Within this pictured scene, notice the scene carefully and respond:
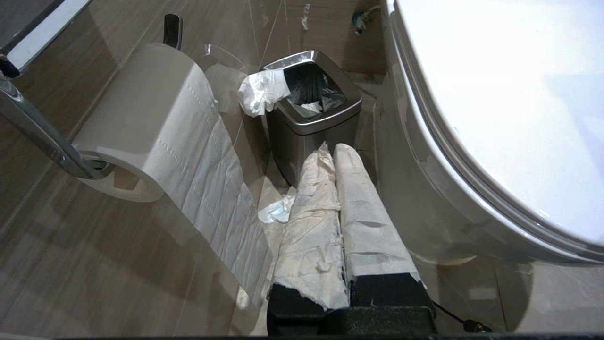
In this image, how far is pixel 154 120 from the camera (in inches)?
8.21

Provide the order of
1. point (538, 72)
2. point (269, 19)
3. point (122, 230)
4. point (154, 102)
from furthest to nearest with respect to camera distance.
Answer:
point (269, 19)
point (538, 72)
point (122, 230)
point (154, 102)

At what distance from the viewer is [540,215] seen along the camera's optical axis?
13.18 inches

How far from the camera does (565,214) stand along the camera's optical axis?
1.097 ft

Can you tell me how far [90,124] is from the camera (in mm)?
195

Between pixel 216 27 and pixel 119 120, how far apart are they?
1.164 ft

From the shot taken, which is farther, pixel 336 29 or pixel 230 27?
pixel 336 29

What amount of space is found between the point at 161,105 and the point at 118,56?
0.12m

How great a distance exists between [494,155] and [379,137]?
1.755 ft

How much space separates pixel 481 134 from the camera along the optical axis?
0.40m

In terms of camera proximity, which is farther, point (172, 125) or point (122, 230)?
point (122, 230)

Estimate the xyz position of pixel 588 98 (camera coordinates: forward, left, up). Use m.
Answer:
(0.415, -0.388, 0.102)

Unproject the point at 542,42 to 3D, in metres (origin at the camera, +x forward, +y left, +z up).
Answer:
(0.474, -0.372, 0.205)

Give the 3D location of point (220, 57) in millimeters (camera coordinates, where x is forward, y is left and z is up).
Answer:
(519, 142, 198)

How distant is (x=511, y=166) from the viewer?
14.52 inches

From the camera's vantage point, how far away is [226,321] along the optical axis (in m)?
0.69

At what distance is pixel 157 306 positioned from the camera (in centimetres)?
40.4

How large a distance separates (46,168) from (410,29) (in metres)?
0.53

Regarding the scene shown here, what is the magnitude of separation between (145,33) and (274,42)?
67.3cm

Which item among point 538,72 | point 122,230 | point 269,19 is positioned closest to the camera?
point 122,230

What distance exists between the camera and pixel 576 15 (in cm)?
50.3

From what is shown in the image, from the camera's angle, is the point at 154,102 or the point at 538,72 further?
the point at 538,72

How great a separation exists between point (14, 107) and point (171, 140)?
0.10m
